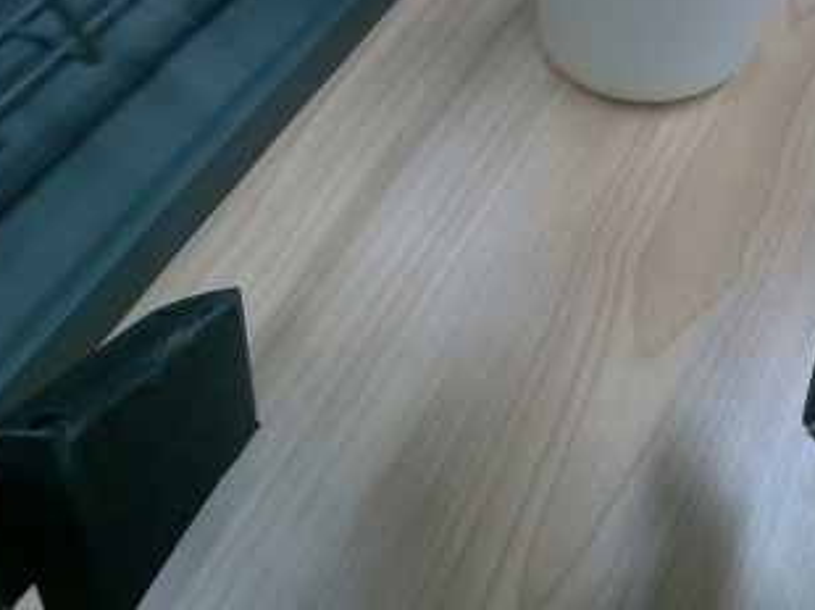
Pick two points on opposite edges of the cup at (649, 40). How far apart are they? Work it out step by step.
Real span: about 5.8 cm
Edges: (542, 40), (758, 40)
Span in the image = 758 - 542 = 216 px
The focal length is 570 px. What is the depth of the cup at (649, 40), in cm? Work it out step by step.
Depth = focal length * real span / span in the image = 570 * 5.8 / 216 = 15.3 cm
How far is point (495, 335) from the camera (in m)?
0.135
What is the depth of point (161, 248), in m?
0.146
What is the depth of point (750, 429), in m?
0.121
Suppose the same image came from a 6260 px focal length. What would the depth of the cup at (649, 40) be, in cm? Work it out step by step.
Depth = focal length * real span / span in the image = 6260 * 5.8 / 216 = 168.1 cm
